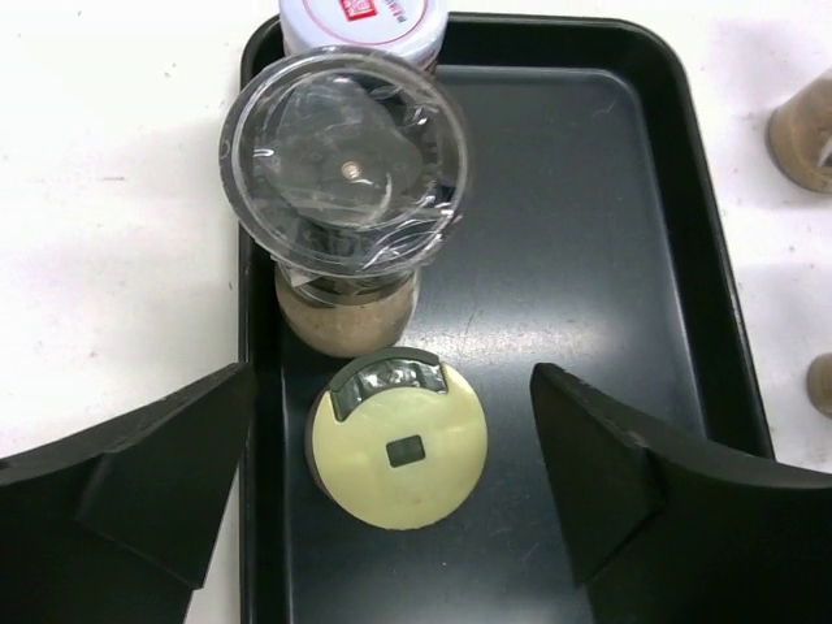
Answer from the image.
Hey, how wide's the yellow-capped bottle at x=397, y=454 in centimeters?
Around 4.7 centimetres
Please determine how far apart the yellow-capped bottle at x=397, y=454 and the black tray at x=573, y=260 are. I need it in centimeters.
Around 17.9 centimetres
How far off is the yellow-capped bottle at x=397, y=454 from whoever took this picture in centimeters?
Around 13.2 centimetres
